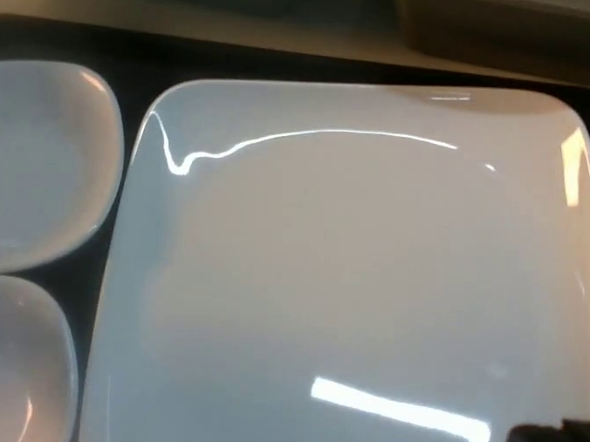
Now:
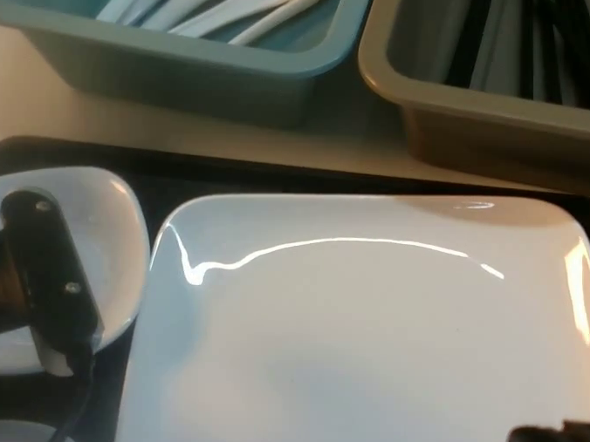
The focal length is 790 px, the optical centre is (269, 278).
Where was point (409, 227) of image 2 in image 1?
[399, 118]
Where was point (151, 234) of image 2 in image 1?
[130, 128]
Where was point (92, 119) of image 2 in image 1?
[65, 5]
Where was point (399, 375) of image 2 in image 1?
[385, 271]
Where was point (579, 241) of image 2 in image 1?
[574, 132]
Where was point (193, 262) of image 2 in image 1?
[176, 152]
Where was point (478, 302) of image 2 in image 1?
[468, 197]
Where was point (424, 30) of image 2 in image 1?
out of view
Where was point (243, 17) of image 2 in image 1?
out of view
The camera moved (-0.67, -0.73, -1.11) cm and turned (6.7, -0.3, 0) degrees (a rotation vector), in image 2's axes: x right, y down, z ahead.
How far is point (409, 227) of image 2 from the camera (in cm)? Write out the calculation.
Same point in image 1: (399, 118)
Lens distortion: small
Without the rotation = (399, 118) rotated by (-6.7, 0.3, 0) degrees = (401, 212)
Shift in y = 212 - 227 = -15 px
Pixels from centre = 212 - 278 = -66 px
Depth = (focal length × move down - pixels from centre × move ahead) / shift = (790 × (-0.73) - (-66) × (-1.11)) / (-15) = (-576.7 - 73.26) / (-15) = -649.96 / (-15) = 43.3 cm
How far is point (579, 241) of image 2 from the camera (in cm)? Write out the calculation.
Same point in image 1: (574, 132)
Lens distortion: small
Without the rotation = (574, 132) rotated by (-6.7, 0.3, 0) degrees = (574, 226)
Shift in y = 226 - 241 = -15 px
Pixels from centre = 226 - 278 = -52 px
Depth = (focal length × move down - pixels from centre × move ahead) / shift = (790 × (-0.73) - (-52) × (-1.11)) / (-15) = (-576.7 - 57.72) / (-15) = -634.42 / (-15) = 42.3 cm
